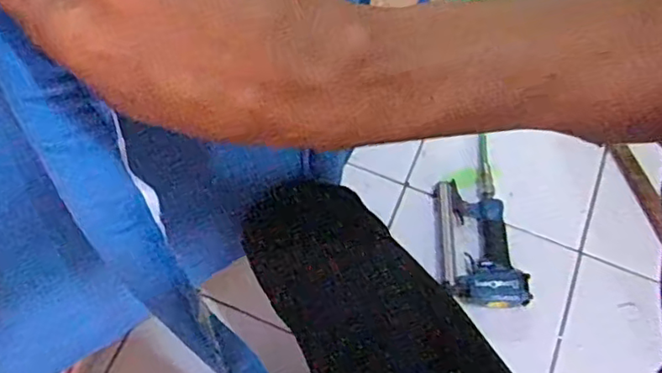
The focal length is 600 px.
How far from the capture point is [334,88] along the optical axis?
219 mm

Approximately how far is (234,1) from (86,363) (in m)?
0.702

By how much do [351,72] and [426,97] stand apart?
0.032 meters

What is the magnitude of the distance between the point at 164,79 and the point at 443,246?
77.6 centimetres

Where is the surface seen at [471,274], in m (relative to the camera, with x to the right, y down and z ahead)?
(0.209, 0.130, 0.897)

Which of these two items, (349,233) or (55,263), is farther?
(349,233)

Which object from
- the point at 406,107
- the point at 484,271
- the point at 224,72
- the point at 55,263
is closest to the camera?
the point at 224,72

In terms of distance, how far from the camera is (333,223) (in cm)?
62.8

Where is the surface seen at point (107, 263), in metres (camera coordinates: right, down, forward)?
(-0.111, 0.038, 0.301)

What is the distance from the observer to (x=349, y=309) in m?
0.623

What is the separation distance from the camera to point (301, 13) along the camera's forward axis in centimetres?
21.0

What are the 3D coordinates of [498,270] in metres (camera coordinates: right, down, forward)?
(0.249, 0.124, 0.897)

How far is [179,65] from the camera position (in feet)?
0.657

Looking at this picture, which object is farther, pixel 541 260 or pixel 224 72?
pixel 541 260

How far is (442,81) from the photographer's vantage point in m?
0.233

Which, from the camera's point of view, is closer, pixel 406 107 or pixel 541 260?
pixel 406 107

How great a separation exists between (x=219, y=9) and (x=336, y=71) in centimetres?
4.6

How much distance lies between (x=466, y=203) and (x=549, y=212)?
12.6 centimetres

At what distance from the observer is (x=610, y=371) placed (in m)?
0.863

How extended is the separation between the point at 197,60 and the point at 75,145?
0.093 meters

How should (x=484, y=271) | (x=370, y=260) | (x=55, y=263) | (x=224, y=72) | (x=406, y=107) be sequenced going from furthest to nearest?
1. (x=484, y=271)
2. (x=370, y=260)
3. (x=55, y=263)
4. (x=406, y=107)
5. (x=224, y=72)

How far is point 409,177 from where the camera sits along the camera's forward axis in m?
0.985

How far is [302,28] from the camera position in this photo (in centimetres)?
21.1
